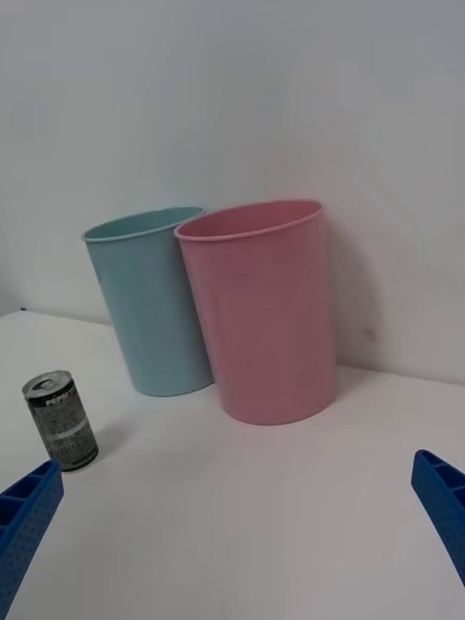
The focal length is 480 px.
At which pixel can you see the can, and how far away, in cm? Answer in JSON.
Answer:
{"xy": [60, 420], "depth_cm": 49.3}

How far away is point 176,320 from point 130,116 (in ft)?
1.023

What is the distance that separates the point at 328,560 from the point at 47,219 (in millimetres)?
800

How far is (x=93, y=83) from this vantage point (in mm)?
703

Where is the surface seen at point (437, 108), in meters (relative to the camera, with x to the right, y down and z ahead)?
(0.194, -0.190, 0.454)

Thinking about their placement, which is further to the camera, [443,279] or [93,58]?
[93,58]

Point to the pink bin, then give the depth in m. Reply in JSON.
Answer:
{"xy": [266, 311], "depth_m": 0.480}

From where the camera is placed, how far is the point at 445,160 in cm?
46.7

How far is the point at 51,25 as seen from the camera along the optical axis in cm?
70.9

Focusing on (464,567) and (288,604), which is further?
(288,604)

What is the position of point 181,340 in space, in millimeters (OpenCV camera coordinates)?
(-65, 39, 604)

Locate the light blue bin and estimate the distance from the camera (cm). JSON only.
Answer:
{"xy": [151, 301], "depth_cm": 58.1}

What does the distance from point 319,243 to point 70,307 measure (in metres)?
0.672

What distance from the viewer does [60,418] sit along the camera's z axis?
1.614ft

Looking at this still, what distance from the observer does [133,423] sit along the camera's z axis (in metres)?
0.589

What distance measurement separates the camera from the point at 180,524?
41.6 cm

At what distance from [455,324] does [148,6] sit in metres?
0.528

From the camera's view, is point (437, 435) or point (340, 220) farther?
point (340, 220)

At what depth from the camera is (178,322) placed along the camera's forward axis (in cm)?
59.5

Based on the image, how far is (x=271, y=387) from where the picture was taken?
0.512m
